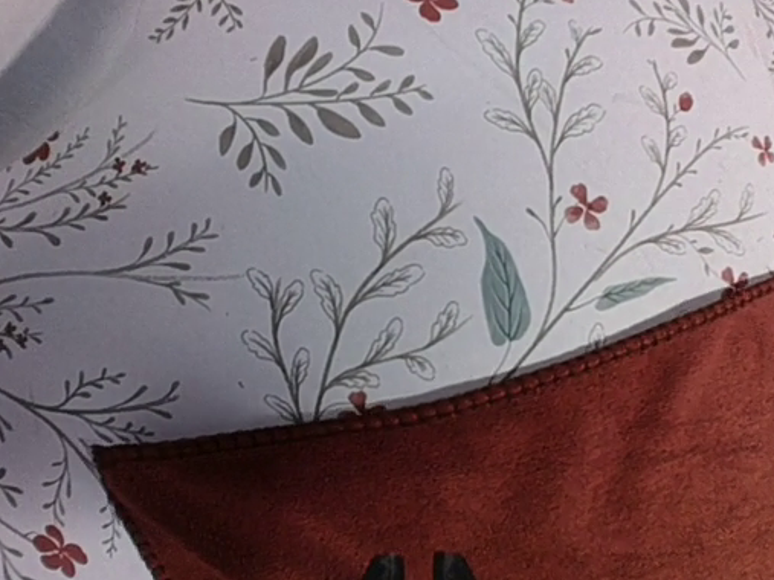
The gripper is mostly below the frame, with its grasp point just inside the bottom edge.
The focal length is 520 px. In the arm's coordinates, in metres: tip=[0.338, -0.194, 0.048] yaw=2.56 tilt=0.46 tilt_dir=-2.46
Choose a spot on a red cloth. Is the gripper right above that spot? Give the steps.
Red cloth: at (677, 504)
Spot straight below the gripper: (394, 497)
Gap right in the picture ≈ 0.093 m
Gap up in the picture ≈ -0.013 m
Picture right, in the arm's axes = (cos(yaw), sin(yaw)) = (cos(2.56), sin(2.56)) = (-0.836, 0.549)
Picture up, in the arm's axes = (-sin(yaw), cos(yaw)) = (-0.549, -0.836)
Move = gap right × picture right + gap up × picture up = 0.093 × (-0.836, 0.549) + (-0.013) × (-0.549, -0.836) = (-0.071, 0.062) m
Goal = tip + move = (0.338, -0.194) + (-0.071, 0.062) = (0.267, -0.132) m
Length of the move = √((-0.071)² + 0.062²) = 0.094 m
Lined up (within 0.02 m)? 0.094 ≥ 0.02, so no
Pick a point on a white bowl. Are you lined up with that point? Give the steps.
White bowl: at (32, 26)
Spot straight below the gripper: (394, 497)
Gap right in the picture ≈ -0.069 m
Gap up in the picture ≈ 0.101 m
Picture right, in the arm's axes = (cos(yaw), sin(yaw)) = (cos(2.56), sin(2.56)) = (-0.836, 0.549)
Picture up, in the arm's axes = (-sin(yaw), cos(yaw)) = (-0.549, -0.836)
Move = gap right × picture right + gap up × picture up = -0.069 × (-0.836, 0.549) + 0.101 × (-0.549, -0.836) = (0.002, -0.122) m
Goal = tip + move = (0.338, -0.194) + (0.002, -0.122) = (0.340, -0.316) m
Length of the move = √(0.002² + (-0.122)²) = 0.122 m
Lined up (within 0.02 m)? 0.122 ≥ 0.02, so no
